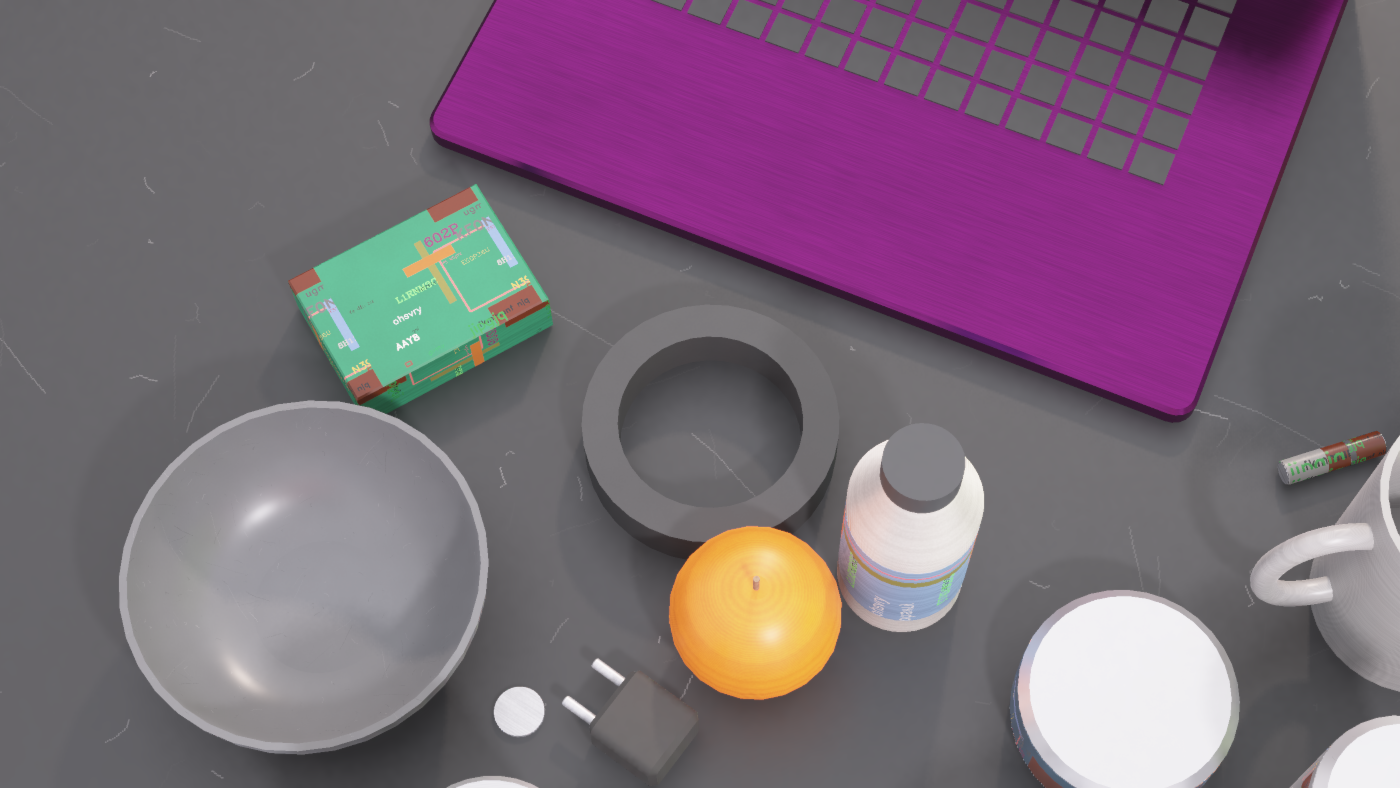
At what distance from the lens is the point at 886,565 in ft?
2.74

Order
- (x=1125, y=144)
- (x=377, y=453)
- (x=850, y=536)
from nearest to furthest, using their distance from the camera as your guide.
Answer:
1. (x=850, y=536)
2. (x=377, y=453)
3. (x=1125, y=144)

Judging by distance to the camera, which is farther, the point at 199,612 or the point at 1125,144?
the point at 1125,144

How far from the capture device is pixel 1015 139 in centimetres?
98.0

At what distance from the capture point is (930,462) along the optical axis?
80.2 centimetres

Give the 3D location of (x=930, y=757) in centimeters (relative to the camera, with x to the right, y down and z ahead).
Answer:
(9.1, 14.3, 88.3)

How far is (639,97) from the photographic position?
0.99m

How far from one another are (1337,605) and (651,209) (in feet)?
1.08

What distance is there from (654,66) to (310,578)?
0.901ft

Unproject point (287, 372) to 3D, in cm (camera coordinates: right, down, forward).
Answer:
(-17.6, -0.9, 95.2)

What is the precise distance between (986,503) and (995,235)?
11.9 cm

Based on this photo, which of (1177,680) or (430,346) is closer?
(1177,680)

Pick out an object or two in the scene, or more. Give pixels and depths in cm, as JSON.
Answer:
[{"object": "box", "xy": [422, 302], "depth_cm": 93.5}, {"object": "bowl", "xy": [304, 577], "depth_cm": 91.1}]

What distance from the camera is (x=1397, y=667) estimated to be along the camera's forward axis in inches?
34.21

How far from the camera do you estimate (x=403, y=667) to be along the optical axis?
35.08 inches

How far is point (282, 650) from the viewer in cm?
89.9

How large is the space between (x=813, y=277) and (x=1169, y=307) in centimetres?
15.1

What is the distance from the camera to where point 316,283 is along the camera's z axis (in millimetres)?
939
